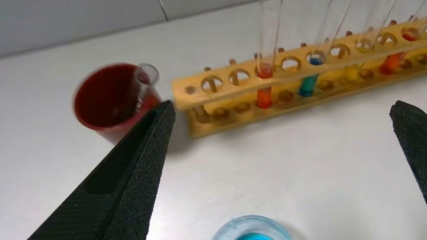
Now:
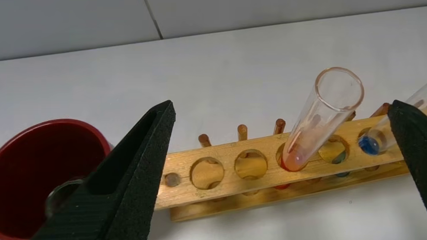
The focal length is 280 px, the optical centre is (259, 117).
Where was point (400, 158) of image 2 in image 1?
[335, 66]
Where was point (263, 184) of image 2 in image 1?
[248, 87]
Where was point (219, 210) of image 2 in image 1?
[222, 125]
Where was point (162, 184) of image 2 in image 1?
[185, 93]
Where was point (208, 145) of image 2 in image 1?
[210, 70]
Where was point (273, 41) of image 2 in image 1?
[252, 14]
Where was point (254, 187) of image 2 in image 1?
[242, 90]
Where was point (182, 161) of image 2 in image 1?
[195, 79]
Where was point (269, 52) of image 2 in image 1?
[249, 21]
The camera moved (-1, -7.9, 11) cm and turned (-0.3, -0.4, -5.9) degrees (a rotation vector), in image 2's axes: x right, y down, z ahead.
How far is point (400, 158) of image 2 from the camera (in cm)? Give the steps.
In image 1: (335, 66)
Lens distortion: small
Without the rotation = (335, 66) rotated by (0.3, 0.4, 5.9) degrees = (342, 73)
Disparity in y = 73 - 158 = -85 px
Pixels from centre = 73 - 117 = -44 px
Depth = (focal length * move down - pixels from centre * move ahead) / disparity = (280 * (-7.9) - (-44) * 11) / (-85) = (-2212 - (-484)) / (-85) = -1728 / (-85) = 20.3 cm
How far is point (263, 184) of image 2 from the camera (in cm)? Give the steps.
In image 1: (248, 87)
Lens distortion: small
Without the rotation = (248, 87) rotated by (0.3, 0.4, 5.9) degrees = (253, 85)
Disparity in y = 85 - 184 = -99 px
Pixels from centre = 85 - 117 = -32 px
Depth = (focal length * move down - pixels from centre * move ahead) / disparity = (280 * (-7.9) - (-32) * 11) / (-99) = (-2212 - (-352)) / (-99) = -1860 / (-99) = 18.8 cm
